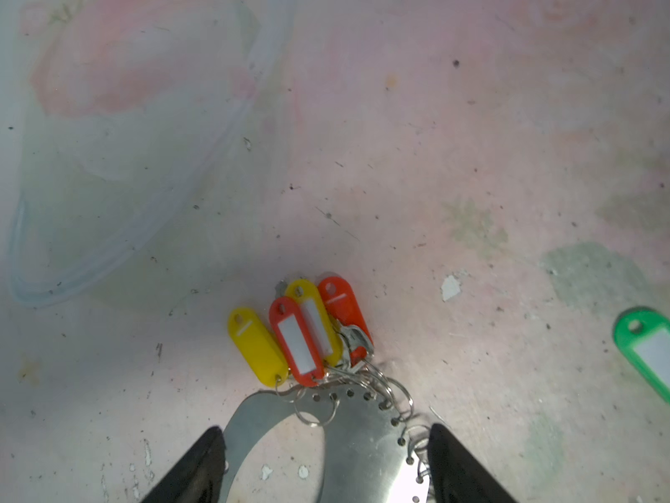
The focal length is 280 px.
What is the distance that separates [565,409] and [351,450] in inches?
4.31

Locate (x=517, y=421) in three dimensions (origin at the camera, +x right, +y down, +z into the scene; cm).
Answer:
(9.2, 8.1, 14.1)

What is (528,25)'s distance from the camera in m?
0.151

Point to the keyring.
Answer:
[367,444]

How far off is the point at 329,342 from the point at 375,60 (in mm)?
144

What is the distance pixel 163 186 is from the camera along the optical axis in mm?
177

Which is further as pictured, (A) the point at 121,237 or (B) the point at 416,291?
(A) the point at 121,237

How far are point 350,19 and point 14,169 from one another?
0.245 meters

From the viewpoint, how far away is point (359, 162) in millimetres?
160

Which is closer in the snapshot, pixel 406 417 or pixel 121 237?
pixel 406 417

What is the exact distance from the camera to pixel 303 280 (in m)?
0.155

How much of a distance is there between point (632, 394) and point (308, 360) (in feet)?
0.514

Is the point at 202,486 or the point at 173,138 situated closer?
the point at 202,486

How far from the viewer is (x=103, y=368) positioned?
0.177m

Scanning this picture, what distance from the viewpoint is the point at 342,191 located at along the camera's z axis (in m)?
0.160

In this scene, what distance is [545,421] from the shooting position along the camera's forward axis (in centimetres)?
13.9

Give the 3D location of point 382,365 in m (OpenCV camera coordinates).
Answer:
(0.025, 0.059, 0.152)

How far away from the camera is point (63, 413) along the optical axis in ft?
0.594
